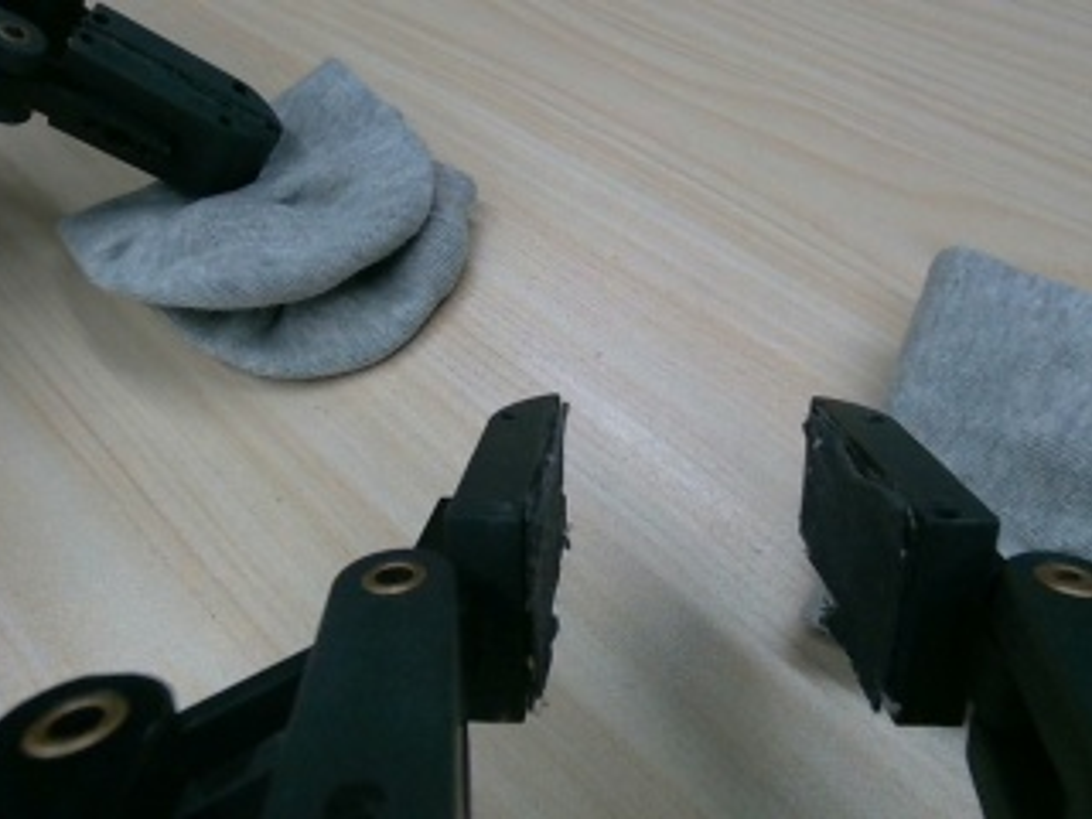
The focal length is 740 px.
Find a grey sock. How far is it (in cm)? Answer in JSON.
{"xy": [322, 336], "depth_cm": 16.1}
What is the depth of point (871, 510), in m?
0.079
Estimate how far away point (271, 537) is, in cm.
14.0
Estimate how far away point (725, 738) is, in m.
0.120
